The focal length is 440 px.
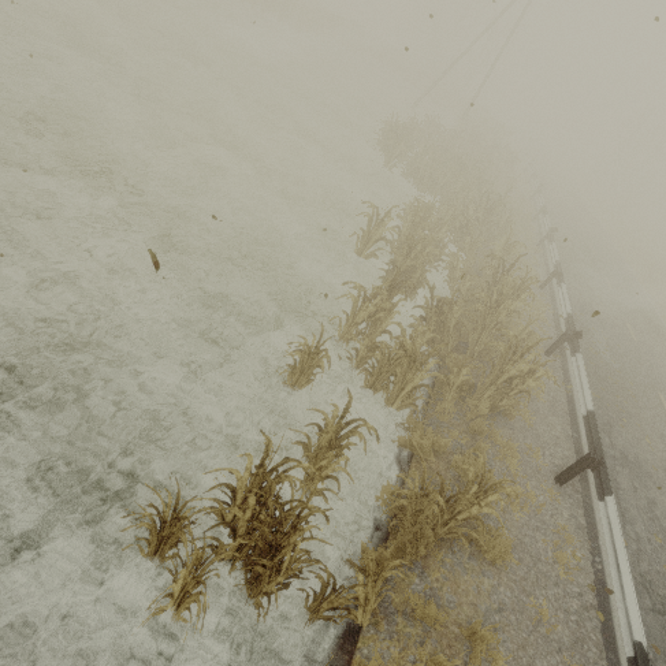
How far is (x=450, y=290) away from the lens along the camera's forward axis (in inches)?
511

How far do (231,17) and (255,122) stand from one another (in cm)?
1564

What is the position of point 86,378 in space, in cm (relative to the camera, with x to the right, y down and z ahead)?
(-332, 64, 621)

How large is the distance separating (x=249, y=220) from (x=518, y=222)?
1622 centimetres

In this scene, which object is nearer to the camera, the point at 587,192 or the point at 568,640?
the point at 568,640

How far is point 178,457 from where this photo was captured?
5.88 metres

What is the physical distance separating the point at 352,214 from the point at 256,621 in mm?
12596

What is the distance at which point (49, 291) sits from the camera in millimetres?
7072

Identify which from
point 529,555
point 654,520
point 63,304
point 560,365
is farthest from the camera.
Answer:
point 560,365

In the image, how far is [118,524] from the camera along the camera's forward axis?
496 cm

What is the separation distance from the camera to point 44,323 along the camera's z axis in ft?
21.6

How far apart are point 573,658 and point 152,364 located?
7.31m

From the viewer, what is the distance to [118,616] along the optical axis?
432 cm

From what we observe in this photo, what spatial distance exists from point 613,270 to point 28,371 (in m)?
27.0

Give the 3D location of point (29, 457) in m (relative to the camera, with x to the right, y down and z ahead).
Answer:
(-3.40, 1.43, 5.13)

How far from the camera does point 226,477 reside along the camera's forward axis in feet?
19.5

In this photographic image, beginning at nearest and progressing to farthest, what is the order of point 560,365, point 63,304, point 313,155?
point 63,304 → point 560,365 → point 313,155

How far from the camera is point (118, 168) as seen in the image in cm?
1059

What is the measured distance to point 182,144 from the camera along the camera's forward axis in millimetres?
13065

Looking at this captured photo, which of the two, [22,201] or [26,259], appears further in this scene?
[22,201]

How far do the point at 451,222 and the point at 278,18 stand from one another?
27.5 metres

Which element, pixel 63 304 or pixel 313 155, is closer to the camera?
pixel 63 304
